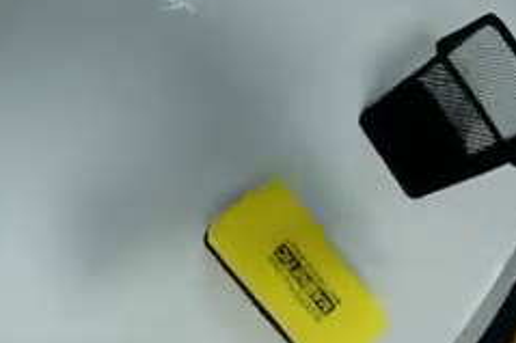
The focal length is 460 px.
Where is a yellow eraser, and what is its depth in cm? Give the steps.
Location: (270, 244)
Edge pixels: (261, 311), (334, 250)
Size in pixels = sqrt((334 - 261)**2 + (311 - 250)**2) = 95 px
Real size ~ 5.2 cm
Depth = focal length * real size / size in pixels = 460 * 5.2 / 95 = 25.2 cm
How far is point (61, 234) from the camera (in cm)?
23.8
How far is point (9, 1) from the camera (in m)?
0.253
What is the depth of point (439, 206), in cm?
29.9
